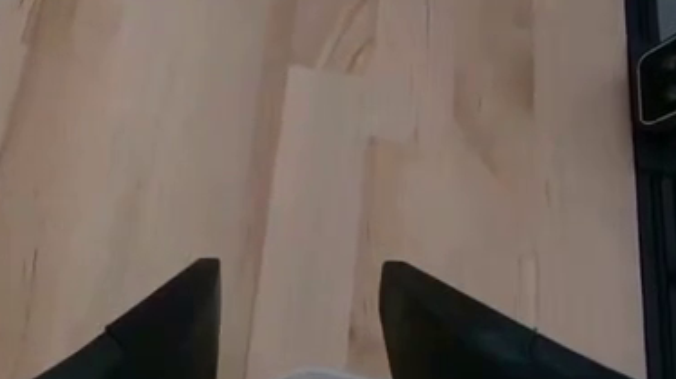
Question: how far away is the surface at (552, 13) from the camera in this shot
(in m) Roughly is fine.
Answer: 0.37 m

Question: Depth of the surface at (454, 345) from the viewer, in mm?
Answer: 79 mm

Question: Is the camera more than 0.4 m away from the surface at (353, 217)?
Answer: no

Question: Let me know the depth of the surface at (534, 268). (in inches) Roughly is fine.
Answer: 13 in

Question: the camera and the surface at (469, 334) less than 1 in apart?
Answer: no

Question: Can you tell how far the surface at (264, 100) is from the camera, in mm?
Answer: 312 mm

